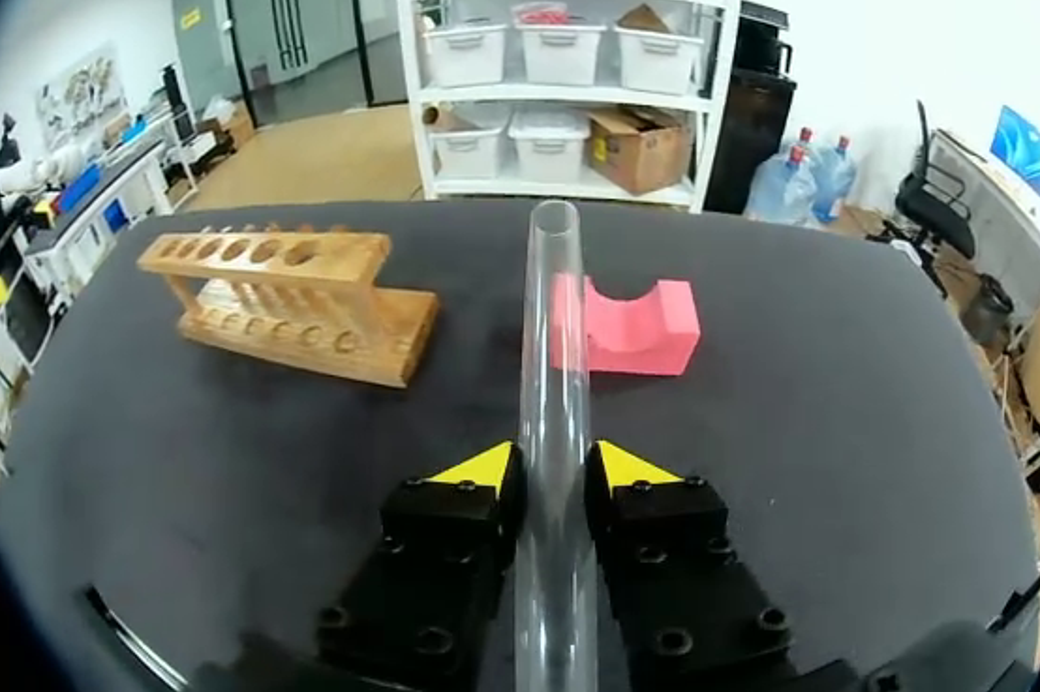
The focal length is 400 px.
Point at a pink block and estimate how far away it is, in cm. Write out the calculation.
Pixel: (642, 329)
Edges: (640, 374), (642, 295)
Size in pixels = √((642 − 640)² + (374 − 295)²) = 79 px
True size ≈ 4.7 cm
Depth = focal length × true size / size in pixels = 400 × 4.7 / 79 = 23.8 cm
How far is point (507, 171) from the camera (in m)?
1.563
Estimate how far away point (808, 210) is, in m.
1.350
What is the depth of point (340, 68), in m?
2.585
